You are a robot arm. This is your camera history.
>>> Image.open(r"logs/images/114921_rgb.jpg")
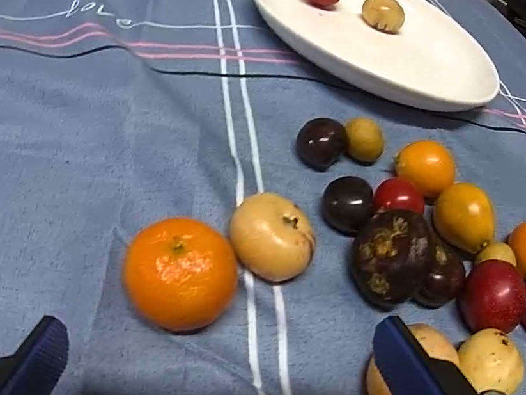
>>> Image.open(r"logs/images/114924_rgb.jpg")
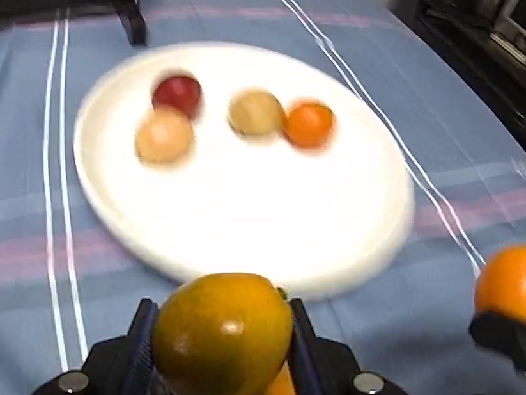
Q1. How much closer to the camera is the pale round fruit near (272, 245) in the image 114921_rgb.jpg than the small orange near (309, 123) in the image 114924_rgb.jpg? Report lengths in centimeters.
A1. 13.7 centimeters

